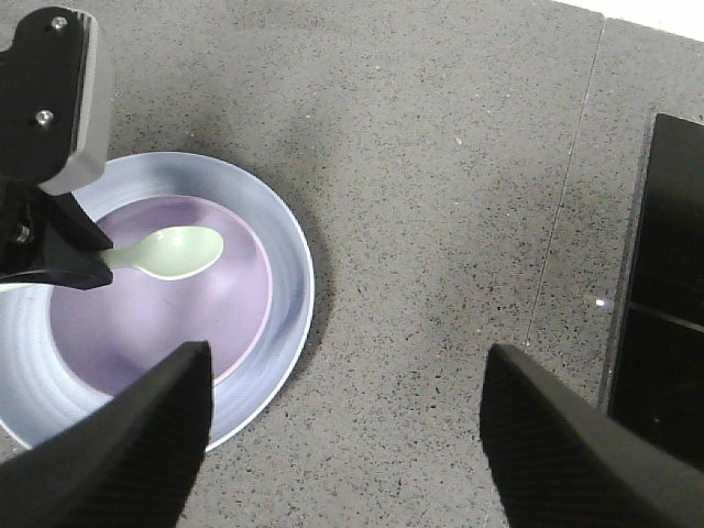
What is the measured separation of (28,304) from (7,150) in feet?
0.70

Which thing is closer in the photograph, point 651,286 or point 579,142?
point 651,286

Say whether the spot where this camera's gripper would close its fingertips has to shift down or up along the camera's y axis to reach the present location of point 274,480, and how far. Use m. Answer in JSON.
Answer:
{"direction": "down", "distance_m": 0.109}

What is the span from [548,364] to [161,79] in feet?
1.27

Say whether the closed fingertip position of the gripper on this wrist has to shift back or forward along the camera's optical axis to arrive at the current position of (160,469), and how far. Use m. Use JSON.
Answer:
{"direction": "back", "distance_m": 0.033}

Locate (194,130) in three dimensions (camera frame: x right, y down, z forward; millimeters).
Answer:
(-129, -97, 447)

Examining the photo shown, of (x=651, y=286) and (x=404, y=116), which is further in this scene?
(x=404, y=116)

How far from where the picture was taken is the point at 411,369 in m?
0.36

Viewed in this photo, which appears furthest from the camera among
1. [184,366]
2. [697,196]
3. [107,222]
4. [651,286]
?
[697,196]

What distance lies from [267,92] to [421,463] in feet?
1.05

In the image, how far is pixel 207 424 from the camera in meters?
0.11

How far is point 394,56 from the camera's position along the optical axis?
1.608 feet

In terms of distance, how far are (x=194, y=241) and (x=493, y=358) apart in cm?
25.4

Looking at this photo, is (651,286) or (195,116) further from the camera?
(195,116)

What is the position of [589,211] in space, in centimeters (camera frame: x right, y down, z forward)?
(18.3, -2.8, 41.8)

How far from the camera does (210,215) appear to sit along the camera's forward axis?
0.37m

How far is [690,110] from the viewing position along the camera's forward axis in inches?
18.47

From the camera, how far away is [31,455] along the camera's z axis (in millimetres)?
73

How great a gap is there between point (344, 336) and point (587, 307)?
172 millimetres

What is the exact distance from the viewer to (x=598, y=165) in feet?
1.44

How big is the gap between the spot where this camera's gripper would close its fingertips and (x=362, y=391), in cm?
24.0

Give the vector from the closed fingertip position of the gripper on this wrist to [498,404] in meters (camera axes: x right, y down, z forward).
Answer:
(0.029, 0.001, -0.012)

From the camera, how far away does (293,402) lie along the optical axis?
1.141 ft

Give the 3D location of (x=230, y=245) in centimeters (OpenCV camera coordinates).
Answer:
(-8.3, -0.1, 37.2)

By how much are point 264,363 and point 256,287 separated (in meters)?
0.05

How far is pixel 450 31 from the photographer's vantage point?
1.662 ft

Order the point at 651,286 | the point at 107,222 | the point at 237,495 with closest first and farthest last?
the point at 237,495 < the point at 107,222 < the point at 651,286
